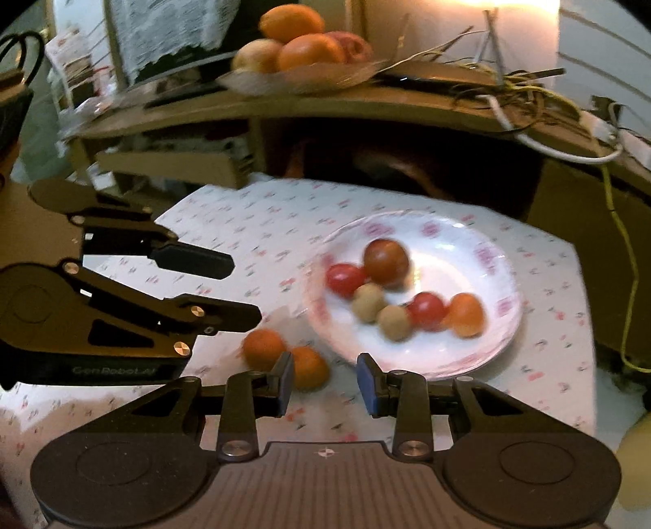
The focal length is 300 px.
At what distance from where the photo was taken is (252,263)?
31.4cm

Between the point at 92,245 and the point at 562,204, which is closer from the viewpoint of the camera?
the point at 92,245

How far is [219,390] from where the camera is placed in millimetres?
93

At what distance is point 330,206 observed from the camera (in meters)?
0.376

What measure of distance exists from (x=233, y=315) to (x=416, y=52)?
71.2 cm

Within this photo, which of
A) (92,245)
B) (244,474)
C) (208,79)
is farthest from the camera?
(208,79)

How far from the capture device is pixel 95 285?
0.093 meters

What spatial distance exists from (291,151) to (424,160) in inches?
8.56

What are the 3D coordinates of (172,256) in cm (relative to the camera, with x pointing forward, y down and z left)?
(16.4, -1.8, 9.4)

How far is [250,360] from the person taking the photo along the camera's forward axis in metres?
0.214

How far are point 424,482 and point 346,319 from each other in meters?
0.199

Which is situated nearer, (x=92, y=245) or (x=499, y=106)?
(x=92, y=245)

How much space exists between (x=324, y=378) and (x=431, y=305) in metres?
0.094

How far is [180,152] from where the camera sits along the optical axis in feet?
1.509

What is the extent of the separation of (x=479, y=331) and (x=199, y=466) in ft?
0.718

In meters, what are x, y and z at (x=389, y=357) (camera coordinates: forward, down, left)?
(0.215, 0.052, -0.045)

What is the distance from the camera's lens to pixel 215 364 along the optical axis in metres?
0.232

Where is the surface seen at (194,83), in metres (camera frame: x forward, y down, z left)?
(0.736, -0.653, 0.429)

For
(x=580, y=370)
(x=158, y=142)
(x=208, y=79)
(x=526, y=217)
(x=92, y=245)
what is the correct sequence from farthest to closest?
(x=208, y=79)
(x=158, y=142)
(x=526, y=217)
(x=580, y=370)
(x=92, y=245)

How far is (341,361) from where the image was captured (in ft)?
0.734

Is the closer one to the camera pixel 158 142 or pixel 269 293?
pixel 269 293

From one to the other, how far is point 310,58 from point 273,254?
240mm

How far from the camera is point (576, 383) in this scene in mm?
173
